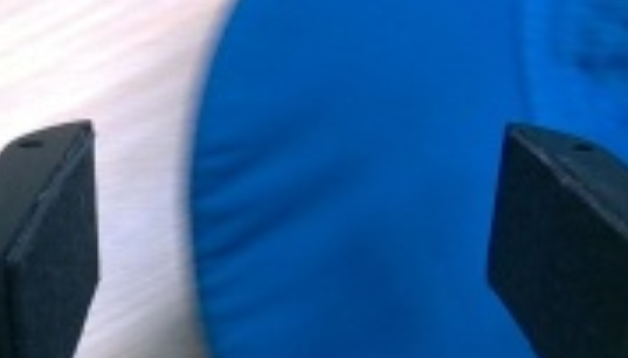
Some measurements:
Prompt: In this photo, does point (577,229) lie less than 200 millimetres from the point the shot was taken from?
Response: Yes

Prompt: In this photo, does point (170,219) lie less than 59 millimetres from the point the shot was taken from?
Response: No

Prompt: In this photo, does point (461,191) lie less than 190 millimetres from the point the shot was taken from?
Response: Yes

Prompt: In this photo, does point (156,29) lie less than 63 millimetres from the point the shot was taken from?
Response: No

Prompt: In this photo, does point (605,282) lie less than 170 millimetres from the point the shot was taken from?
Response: Yes

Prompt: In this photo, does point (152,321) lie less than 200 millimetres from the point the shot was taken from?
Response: Yes

